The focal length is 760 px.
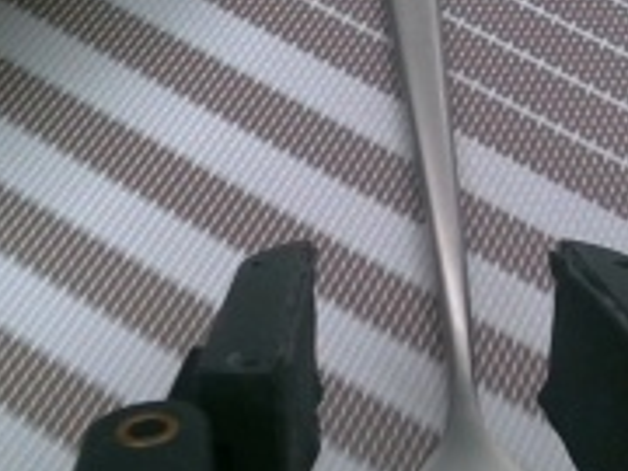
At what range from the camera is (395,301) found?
0.143 m

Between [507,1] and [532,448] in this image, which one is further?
[507,1]

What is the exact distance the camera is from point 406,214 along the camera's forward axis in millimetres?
150

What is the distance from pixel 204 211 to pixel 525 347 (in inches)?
2.63

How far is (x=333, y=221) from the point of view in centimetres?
14.9

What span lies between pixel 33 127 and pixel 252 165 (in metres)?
0.044

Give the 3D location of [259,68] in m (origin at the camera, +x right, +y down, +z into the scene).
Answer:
(-0.011, -0.035, 0.162)

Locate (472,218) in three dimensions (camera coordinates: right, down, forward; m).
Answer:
(0.032, -0.003, 0.150)

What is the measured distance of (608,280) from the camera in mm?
87

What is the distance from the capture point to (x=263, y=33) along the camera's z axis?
6.51 inches

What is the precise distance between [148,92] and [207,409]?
10.2 cm

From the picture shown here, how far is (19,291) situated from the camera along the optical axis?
14.3 centimetres

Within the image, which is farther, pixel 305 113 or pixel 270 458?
pixel 305 113

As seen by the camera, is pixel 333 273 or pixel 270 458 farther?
pixel 333 273

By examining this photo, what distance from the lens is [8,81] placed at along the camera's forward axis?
0.160 metres

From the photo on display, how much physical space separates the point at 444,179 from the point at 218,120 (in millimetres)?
48

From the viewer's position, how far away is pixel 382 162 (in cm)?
15.4
